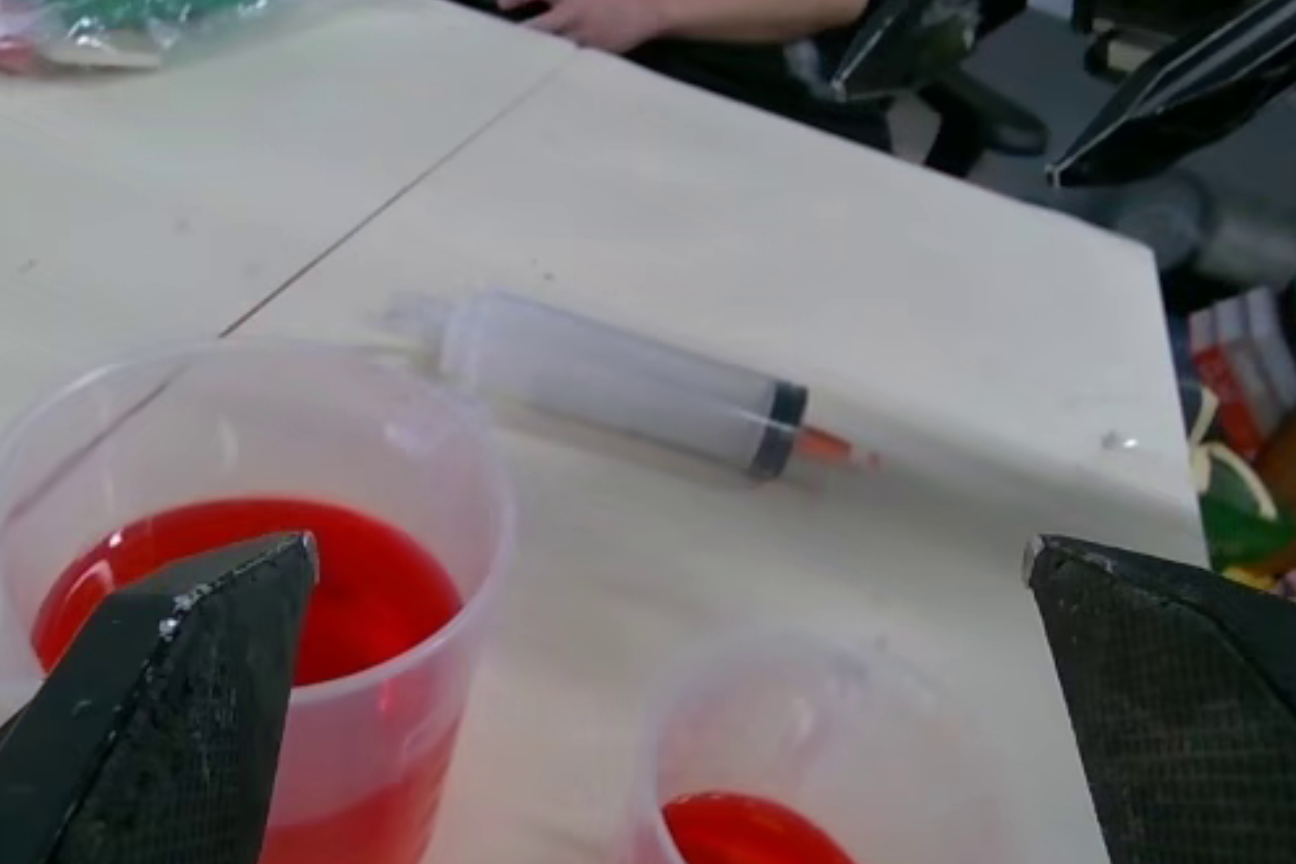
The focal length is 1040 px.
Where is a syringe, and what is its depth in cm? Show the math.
Location: (569, 365)
Endpoints: (388, 311), (872, 457)
Apparent size = sqrt((872 - 388)^2 + (457 - 311)^2) = 506 px
Real size: about 19.4 cm
Depth = focal length * real size / apparent size = 1040 * 19.4 / 506 = 39.9 cm
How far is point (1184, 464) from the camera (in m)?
0.458
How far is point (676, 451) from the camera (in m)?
0.369
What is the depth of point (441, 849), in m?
0.241
